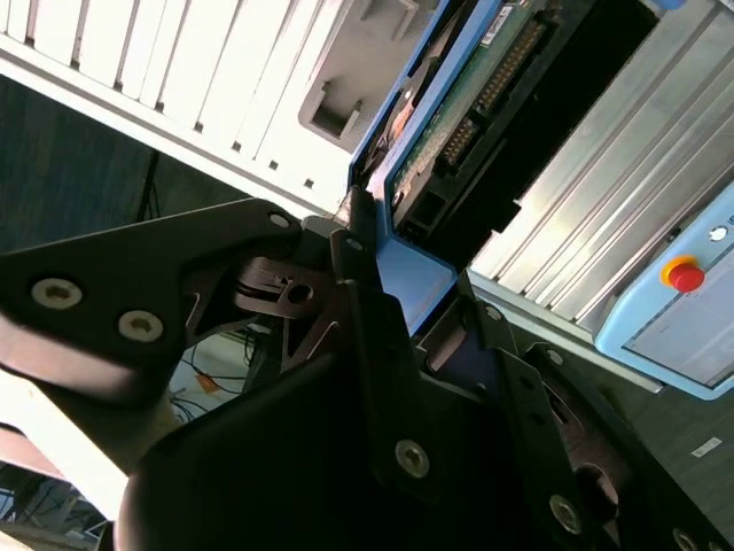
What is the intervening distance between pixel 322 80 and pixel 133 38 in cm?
17.3

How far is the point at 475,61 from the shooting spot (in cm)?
13.3

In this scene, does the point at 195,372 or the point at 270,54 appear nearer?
the point at 270,54

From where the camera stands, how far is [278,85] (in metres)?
0.421

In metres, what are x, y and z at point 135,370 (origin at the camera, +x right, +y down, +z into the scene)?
(-0.034, 0.014, 0.066)

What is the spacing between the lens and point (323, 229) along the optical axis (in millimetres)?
125

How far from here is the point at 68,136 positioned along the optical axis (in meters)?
1.270

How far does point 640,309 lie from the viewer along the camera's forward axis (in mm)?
490

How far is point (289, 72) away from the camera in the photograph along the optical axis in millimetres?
416

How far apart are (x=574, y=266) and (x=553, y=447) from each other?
1.554 ft

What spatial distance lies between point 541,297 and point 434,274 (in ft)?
1.456

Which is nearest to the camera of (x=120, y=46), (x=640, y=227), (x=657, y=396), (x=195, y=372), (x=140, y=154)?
(x=120, y=46)

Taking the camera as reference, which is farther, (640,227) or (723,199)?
(640,227)

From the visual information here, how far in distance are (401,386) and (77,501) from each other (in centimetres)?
237.7

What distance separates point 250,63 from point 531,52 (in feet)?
1.186

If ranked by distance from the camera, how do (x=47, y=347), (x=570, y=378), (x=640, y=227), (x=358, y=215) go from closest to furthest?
(x=47, y=347), (x=570, y=378), (x=358, y=215), (x=640, y=227)

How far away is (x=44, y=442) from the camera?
0.234 ft

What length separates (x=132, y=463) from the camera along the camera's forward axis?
0.064 m

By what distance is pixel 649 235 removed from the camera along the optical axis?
491 millimetres

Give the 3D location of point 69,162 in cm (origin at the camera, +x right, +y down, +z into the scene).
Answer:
(-86.4, -31.9, 131.2)

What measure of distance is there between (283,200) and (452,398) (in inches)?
16.20

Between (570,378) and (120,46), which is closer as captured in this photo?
(570,378)

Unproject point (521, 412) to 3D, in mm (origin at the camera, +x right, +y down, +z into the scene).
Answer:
(31, 28, 89)
